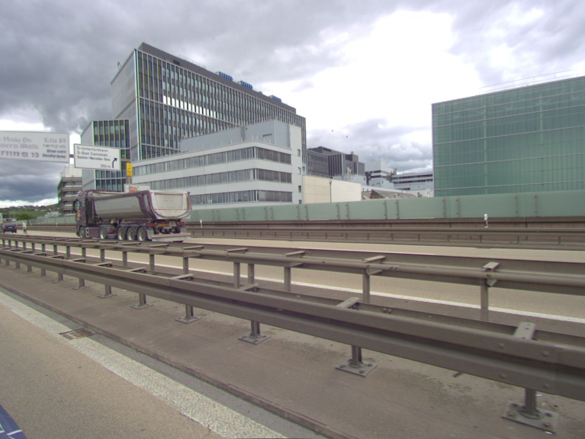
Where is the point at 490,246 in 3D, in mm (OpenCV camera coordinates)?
(7929, 1035, 15058)

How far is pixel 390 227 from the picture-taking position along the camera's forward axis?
19.6 metres

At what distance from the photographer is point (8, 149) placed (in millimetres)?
30982

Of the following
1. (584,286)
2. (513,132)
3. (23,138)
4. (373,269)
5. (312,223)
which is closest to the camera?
(584,286)

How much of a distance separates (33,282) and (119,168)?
33100mm

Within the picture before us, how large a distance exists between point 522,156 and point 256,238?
33374 mm

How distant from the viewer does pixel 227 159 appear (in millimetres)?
66258

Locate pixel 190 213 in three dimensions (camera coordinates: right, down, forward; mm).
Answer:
(-5276, -285, 18593)

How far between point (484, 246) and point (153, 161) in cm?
7375

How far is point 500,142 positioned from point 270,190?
120 feet

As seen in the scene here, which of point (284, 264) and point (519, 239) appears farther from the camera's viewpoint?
point (519, 239)

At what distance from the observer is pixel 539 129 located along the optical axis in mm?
40207

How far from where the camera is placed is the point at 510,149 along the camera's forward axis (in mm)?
41599

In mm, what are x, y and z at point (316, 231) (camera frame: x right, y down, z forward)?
(1339, 684, 21114)

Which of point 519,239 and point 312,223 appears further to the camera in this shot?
point 312,223

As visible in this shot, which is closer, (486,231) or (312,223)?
(486,231)

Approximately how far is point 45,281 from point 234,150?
5857 centimetres

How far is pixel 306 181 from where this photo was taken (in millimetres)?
77089

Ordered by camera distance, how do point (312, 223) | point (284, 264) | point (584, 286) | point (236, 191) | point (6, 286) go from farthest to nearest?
point (236, 191) > point (312, 223) > point (6, 286) > point (284, 264) > point (584, 286)

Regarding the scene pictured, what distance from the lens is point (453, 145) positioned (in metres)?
44.5

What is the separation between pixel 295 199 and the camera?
2917 inches

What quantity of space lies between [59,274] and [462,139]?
148 feet

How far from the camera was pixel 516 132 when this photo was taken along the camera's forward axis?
4123cm
